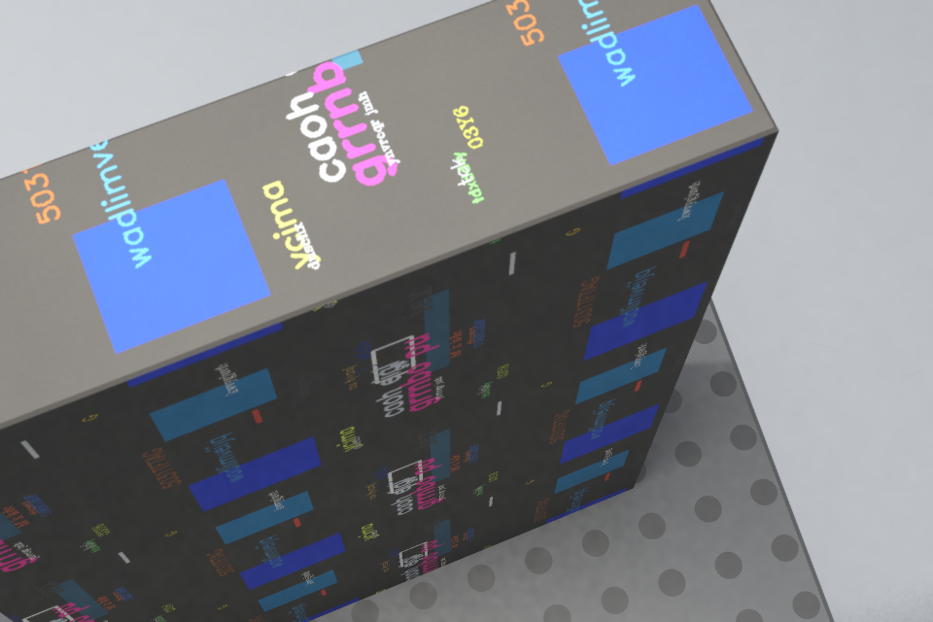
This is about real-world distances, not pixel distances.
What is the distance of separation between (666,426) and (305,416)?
0.26 meters

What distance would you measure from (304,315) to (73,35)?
122.4cm

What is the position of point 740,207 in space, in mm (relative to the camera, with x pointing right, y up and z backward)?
(60, 23, -377)

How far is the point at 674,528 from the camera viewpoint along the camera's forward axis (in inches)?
24.19

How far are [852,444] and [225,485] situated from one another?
1027 millimetres

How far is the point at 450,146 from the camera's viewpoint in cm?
34.0

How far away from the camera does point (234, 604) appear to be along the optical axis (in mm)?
530

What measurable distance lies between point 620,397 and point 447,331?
0.416ft

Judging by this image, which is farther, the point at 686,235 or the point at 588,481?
the point at 588,481

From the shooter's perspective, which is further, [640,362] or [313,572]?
[313,572]

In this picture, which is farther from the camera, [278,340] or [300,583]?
[300,583]

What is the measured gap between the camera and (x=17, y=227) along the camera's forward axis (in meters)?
0.33

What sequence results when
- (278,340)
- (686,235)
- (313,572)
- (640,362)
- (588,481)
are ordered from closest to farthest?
(278,340), (686,235), (640,362), (313,572), (588,481)

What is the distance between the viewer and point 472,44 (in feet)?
1.14

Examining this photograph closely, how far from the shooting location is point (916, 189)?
1446 mm

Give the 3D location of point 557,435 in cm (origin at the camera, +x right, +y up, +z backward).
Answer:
(2.6, -3.6, -50.0)

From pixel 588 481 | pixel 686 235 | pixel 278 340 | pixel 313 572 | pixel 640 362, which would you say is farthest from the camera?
pixel 588 481

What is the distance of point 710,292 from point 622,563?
205 millimetres

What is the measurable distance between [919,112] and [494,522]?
100.2 centimetres

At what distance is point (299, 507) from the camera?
1.502 feet

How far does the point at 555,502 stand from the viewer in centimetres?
58.7

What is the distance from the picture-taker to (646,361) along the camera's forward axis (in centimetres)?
46.4

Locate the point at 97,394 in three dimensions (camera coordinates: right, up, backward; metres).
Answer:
(-0.070, -0.016, -0.324)
